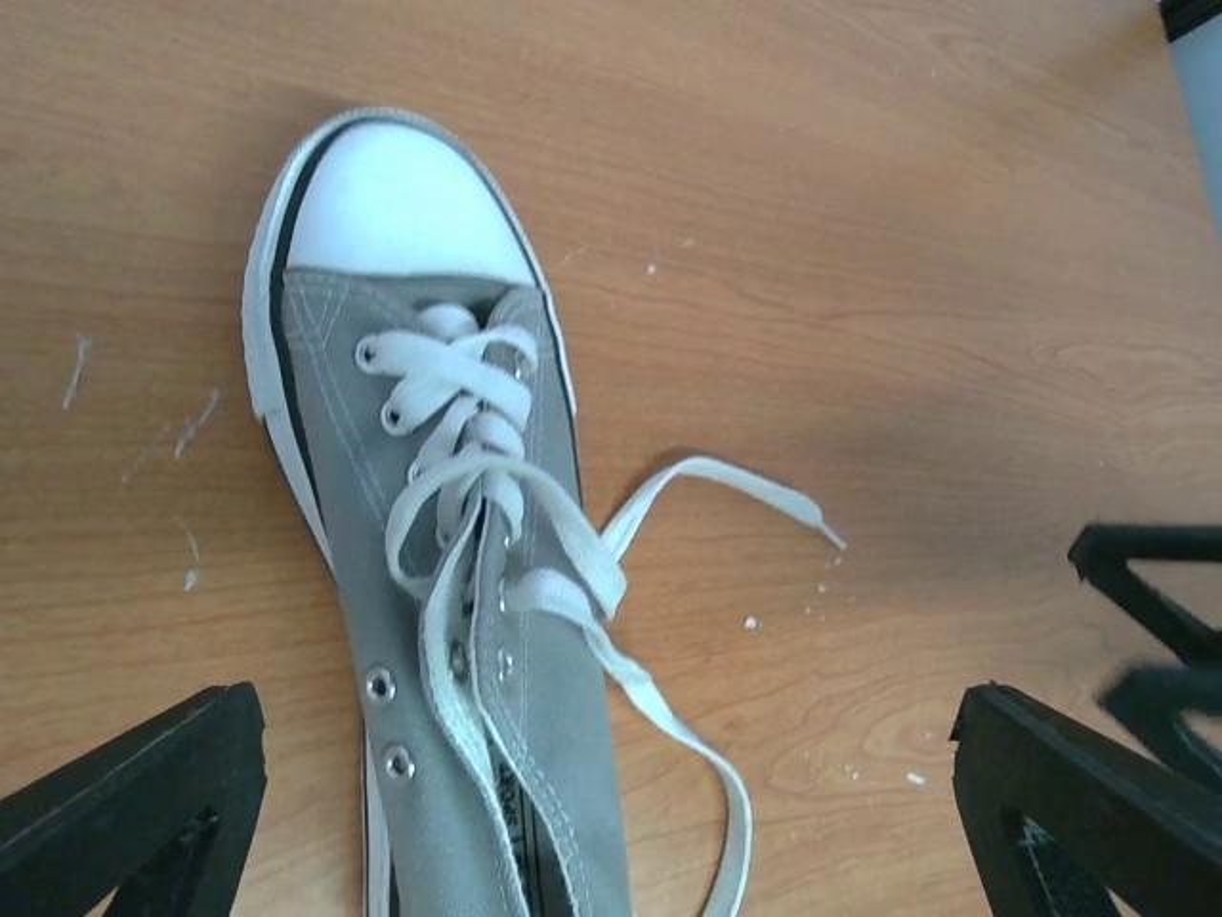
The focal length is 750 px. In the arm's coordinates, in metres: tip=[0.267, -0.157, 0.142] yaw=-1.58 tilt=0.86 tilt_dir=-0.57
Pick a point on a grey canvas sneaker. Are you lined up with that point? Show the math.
Grey canvas sneaker: at (409, 371)
Where the gripper would land if lowered vertically: (407, 702)
Error right in the picture ≈ -0.006 m
Error up in the picture ≈ 0.077 m
Picture right, in the arm's axes = (cos(yaw), sin(yaw)) = (cos(-1.58), sin(-1.58)) = (-0.009, -1.000)
Picture up, in the arm's axes = (-sin(yaw), cos(yaw)) = (1.000, -0.009)
Move = error right × picture right + error up × picture up = -0.006 × (-0.009, -1.000) + 0.077 × (1.000, -0.009) = (0.077, 0.005) m
New position = tip + move = (0.267, -0.157) + (0.077, 0.005) = (0.344, -0.152) m
Length of the move = √(0.077² + 0.005²) = 0.077 m
Lined up (within 0.02 m)? 0.077 ≥ 0.02, so no
